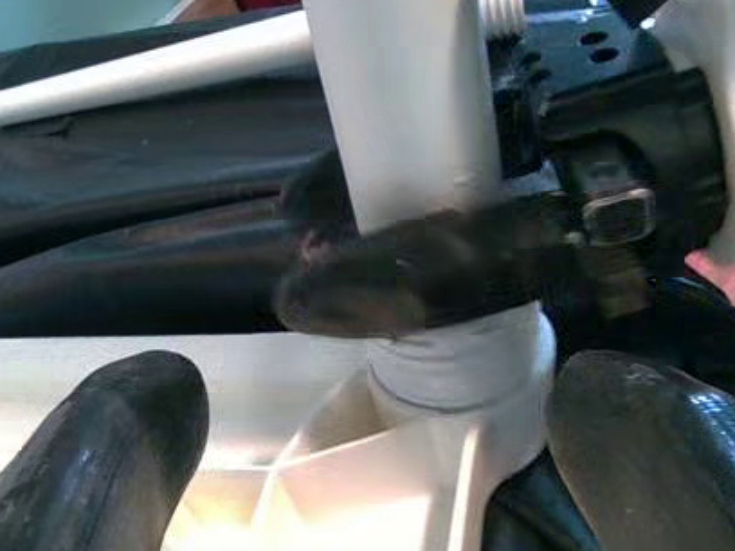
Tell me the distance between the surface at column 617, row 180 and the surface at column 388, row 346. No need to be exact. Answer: 3 inches
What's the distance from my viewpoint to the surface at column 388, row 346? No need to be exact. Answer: 8 inches
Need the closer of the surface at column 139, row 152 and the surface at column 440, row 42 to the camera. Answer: the surface at column 440, row 42
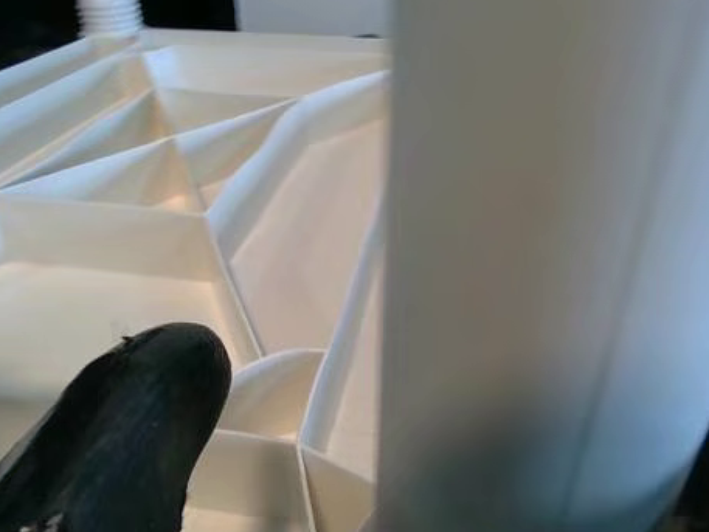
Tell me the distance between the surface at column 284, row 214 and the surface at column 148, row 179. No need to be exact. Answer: 3 inches
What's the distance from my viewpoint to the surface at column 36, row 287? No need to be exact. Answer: 9 inches
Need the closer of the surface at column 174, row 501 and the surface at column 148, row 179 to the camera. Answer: the surface at column 174, row 501
